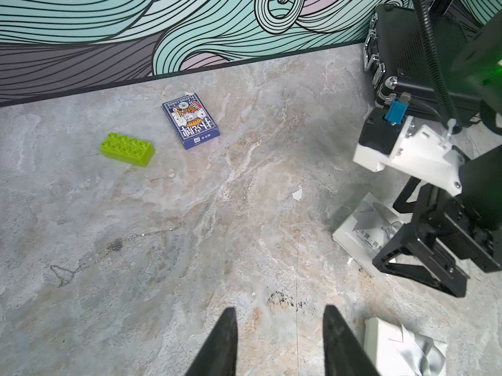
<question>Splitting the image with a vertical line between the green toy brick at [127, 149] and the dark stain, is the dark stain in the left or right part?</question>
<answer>right</answer>
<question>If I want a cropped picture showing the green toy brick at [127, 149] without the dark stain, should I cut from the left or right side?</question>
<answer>right</answer>
